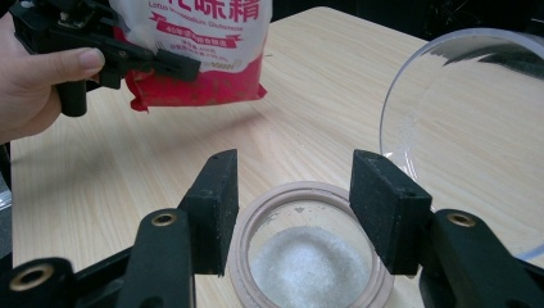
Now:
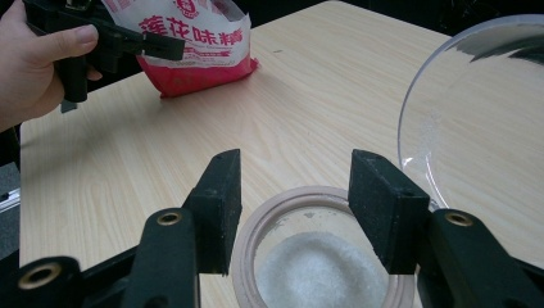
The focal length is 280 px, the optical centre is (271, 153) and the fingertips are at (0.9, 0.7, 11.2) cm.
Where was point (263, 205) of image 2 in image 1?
[254, 201]
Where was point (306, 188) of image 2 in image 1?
[295, 183]
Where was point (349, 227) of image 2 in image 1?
[337, 221]
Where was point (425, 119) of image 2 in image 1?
[403, 119]
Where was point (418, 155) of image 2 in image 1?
[398, 152]
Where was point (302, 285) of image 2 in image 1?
[293, 274]
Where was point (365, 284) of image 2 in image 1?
[351, 273]
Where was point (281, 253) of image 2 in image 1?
[273, 246]
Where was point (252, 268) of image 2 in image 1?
[246, 258]
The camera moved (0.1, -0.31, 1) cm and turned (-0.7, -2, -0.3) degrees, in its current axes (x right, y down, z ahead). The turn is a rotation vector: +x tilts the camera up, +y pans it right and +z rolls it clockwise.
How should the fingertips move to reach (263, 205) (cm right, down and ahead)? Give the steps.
In image 1: (254, 201)
Lens distortion: small
Without the rotation = (254, 201) rotated by (0.7, 2, 0.3) degrees = (264, 197)
Disparity in y = 197 - 205 = -8 px, too small to triangulate
Depth ~ 14.6 cm
Right of the camera = (x - centre x) * depth / focal length = (263 - 271) * 14.6 / 280 = -0.4 cm
Down from the camera = (y - centre y) * depth / focal length = (205 - 153) * 14.6 / 280 = 2.7 cm
From the fingertips = (right, down, depth) - fingertips = (-0.4, 2.7, 14.6) - (0.9, 0.7, 11.2) = (-1.3, 2.0, 3.4) cm
Would closing now pinch that exact spot? no
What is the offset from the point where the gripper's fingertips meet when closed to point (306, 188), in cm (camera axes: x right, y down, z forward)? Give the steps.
In image 1: (295, 183)
Lens distortion: small
Without the rotation = (295, 183) rotated by (0.7, 2, 0.3) degrees = (305, 180)
Disparity in y = 180 - 188 = -8 px, too small to triangulate
Depth ~ 15.1 cm
Right of the camera = (x - centre x) * depth / focal length = (306 - 271) * 15.1 / 280 = 1.9 cm
Down from the camera = (y - centre y) * depth / focal length = (188 - 153) * 15.1 / 280 = 1.9 cm
From the fingertips = (right, down, depth) - fingertips = (1.9, 1.9, 15.1) - (0.9, 0.7, 11.2) = (1.0, 1.2, 3.9) cm
Would closing now pinch that exact spot? no
